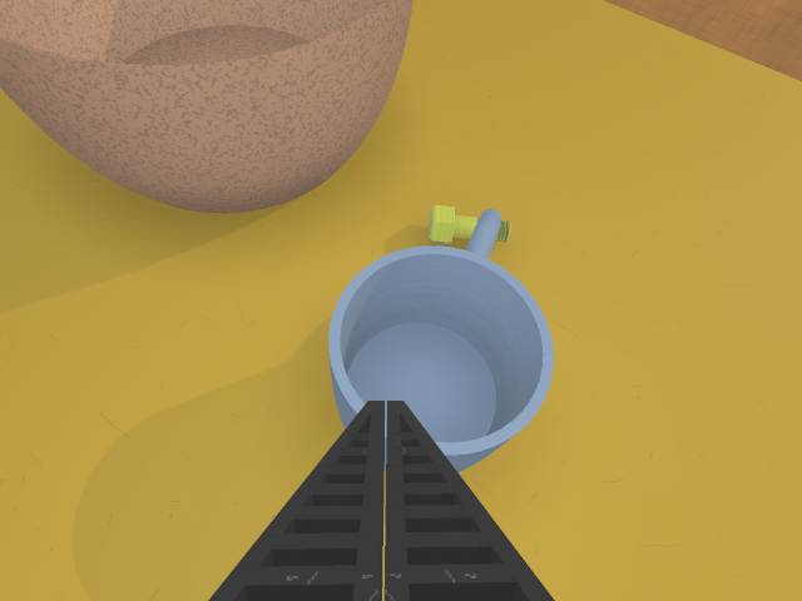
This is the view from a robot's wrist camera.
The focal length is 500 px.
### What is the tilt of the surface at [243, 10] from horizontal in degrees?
Around 63°

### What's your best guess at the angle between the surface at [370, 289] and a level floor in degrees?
Around 90°

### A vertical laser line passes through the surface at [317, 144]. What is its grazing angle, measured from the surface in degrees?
Around 10°

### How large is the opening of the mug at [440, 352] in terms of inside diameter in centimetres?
Around 7 cm

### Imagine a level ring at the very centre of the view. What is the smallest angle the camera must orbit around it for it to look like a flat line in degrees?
Around 61°

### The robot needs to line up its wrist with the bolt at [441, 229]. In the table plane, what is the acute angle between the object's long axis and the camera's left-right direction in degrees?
Around 3°

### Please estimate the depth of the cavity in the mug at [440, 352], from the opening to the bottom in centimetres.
Around 6 cm

